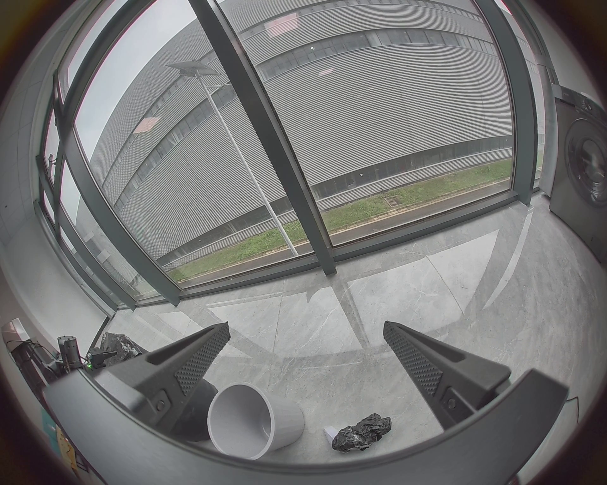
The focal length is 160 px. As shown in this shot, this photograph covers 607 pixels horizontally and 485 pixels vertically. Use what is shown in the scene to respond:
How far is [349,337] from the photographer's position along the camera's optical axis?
1.898 ft

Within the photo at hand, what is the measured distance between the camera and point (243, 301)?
0.980 m

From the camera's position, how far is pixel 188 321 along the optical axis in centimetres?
101.1

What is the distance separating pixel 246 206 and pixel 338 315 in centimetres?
69.0

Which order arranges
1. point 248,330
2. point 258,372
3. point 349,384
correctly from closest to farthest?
point 349,384 < point 258,372 < point 248,330

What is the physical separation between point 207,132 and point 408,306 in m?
1.132

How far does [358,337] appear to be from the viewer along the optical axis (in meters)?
0.562

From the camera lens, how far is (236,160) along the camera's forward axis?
661 mm

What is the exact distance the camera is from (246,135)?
0.594 metres

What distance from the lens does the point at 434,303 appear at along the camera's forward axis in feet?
1.701

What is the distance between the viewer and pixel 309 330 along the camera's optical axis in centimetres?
66.9

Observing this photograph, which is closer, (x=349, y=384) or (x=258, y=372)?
(x=349, y=384)

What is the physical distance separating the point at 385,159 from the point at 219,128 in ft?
2.426

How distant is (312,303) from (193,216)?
32.25 inches

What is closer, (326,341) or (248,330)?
(326,341)

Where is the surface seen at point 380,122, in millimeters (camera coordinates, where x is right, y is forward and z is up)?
(313, 529, 490)

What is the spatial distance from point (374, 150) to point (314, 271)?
2.314ft

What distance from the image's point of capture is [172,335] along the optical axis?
3.076ft

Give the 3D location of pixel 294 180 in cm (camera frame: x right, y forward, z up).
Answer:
(-3.2, 60.8, 24.3)

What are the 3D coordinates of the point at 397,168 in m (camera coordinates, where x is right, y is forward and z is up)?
(0.435, 0.646, 0.343)

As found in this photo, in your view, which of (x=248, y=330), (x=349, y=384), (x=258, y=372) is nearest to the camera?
(x=349, y=384)

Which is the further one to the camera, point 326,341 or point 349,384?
point 326,341

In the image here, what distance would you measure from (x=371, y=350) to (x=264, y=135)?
0.872 m
